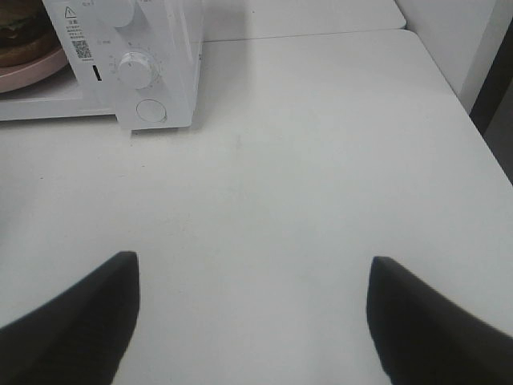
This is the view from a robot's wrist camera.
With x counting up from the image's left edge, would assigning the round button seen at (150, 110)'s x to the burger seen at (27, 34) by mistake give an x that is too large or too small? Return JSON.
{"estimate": "too large"}
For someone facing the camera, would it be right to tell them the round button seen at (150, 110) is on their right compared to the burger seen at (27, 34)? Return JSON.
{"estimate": "no"}
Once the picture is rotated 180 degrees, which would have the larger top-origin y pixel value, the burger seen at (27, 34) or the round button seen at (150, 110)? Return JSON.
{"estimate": "the burger"}
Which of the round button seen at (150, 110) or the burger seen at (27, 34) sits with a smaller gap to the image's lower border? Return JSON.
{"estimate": "the round button"}
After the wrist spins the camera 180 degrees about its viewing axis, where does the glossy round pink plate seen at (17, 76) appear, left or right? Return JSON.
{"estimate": "right"}
